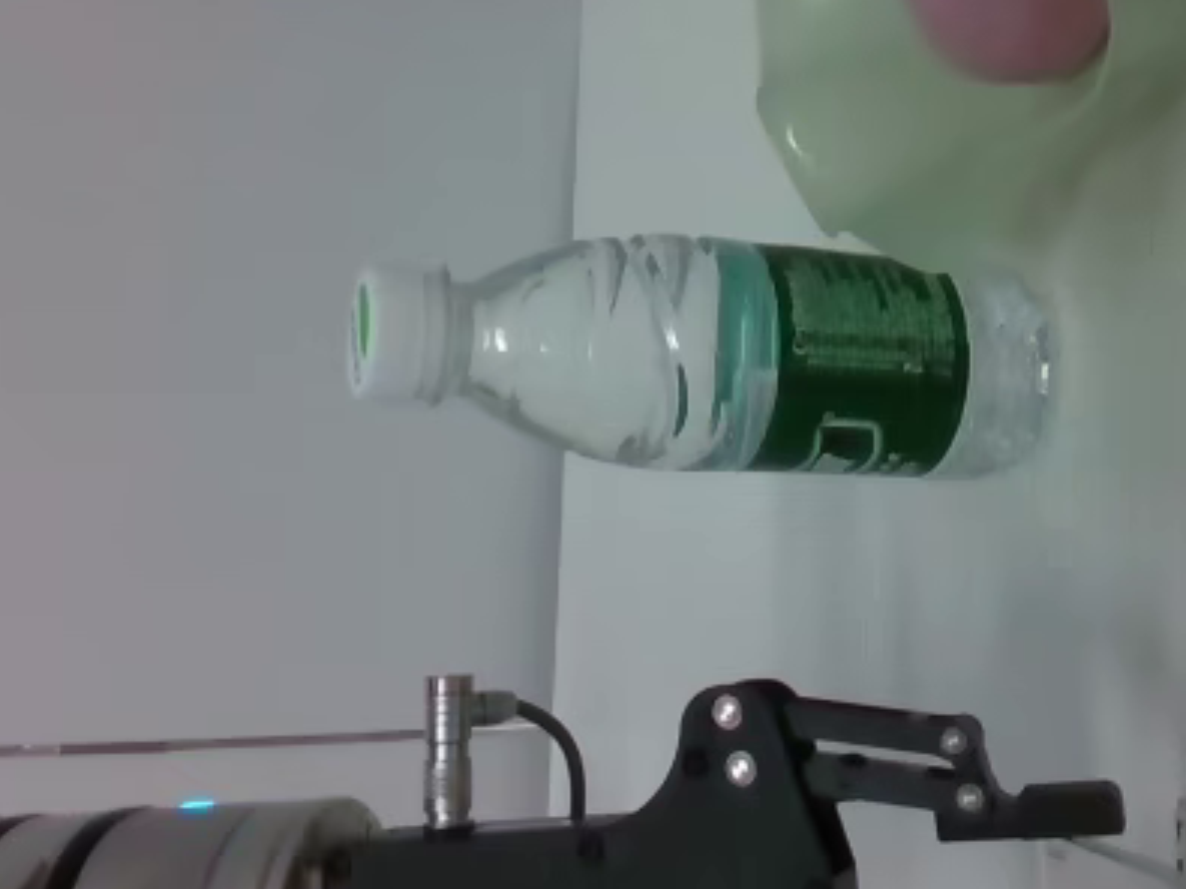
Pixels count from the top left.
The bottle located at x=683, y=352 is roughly 5.7 centimeters across.
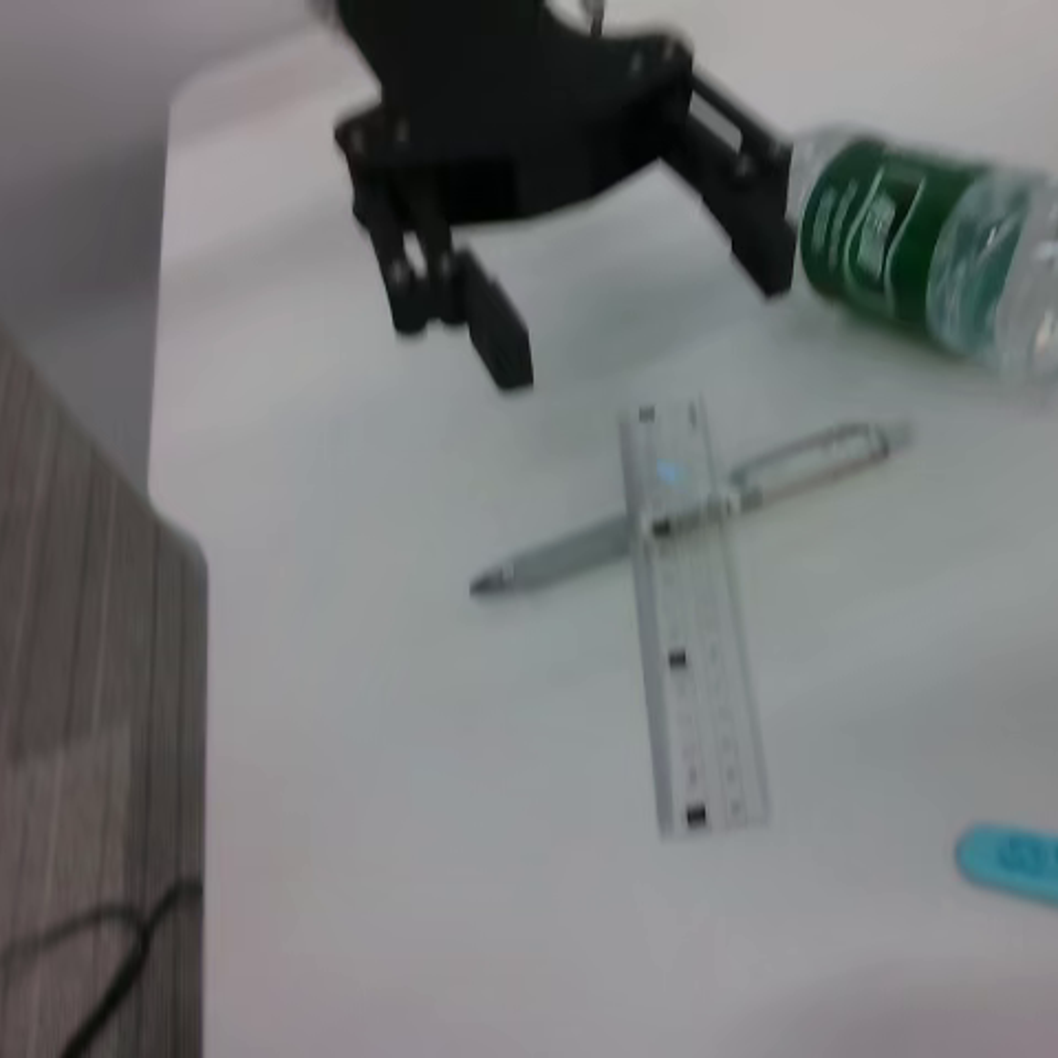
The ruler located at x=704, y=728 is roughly 2.9 centimeters across.
